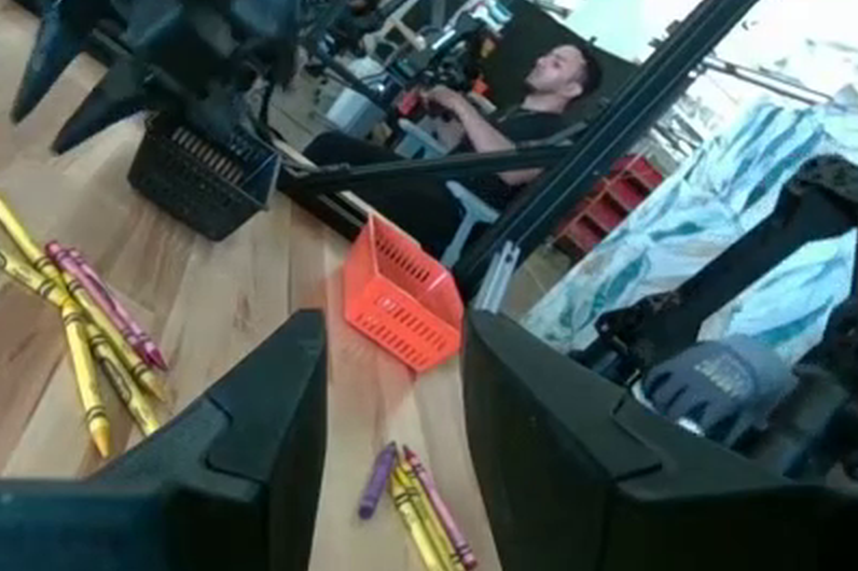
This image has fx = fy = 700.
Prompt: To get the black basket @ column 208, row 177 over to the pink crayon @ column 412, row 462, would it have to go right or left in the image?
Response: right

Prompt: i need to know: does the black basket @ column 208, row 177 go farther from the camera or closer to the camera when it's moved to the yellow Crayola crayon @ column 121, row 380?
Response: closer

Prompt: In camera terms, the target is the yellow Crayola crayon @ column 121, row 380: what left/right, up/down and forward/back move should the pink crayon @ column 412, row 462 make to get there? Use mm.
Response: 164 to the left, then 84 up, then 121 back

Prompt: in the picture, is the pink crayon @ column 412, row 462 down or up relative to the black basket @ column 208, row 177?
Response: down

